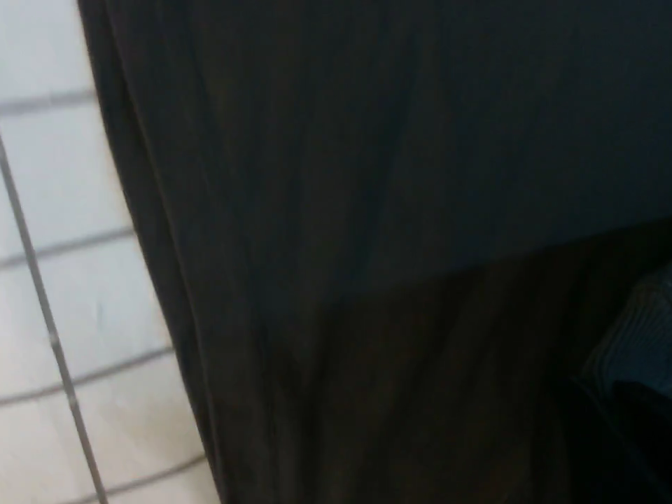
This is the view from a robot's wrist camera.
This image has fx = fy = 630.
Q: What's the distance to the surface at 497,375 from the camera position?
A: 24 cm
Q: In three-dimensional space, how far apart are the surface at 530,29 and the surface at 497,375?
A: 13 cm
Q: What depth would a depth sensor at the camera report for the surface at 614,88?
A: 23 cm
Q: What's the camera's distance to the surface at 273,63?
A: 20 cm
Q: I want to know how far the surface at 530,29 is from the camera.
A: 22 cm
Q: camera to the surface at 556,115 distance pls
A: 23 cm
